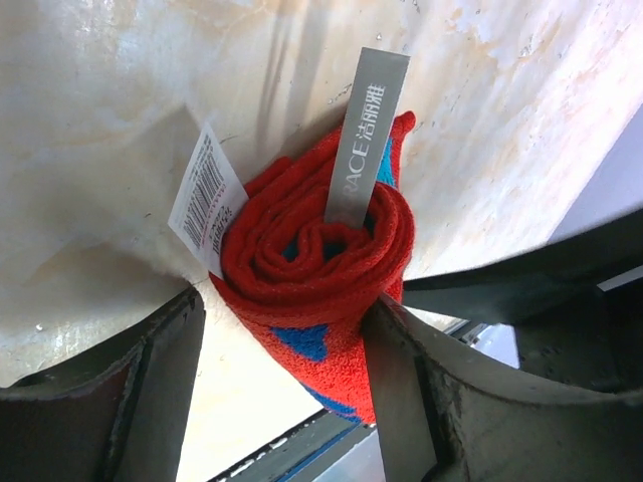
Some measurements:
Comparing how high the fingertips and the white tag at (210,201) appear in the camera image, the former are lower.
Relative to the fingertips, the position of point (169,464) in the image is lower.
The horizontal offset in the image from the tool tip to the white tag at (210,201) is 0.02 m left.
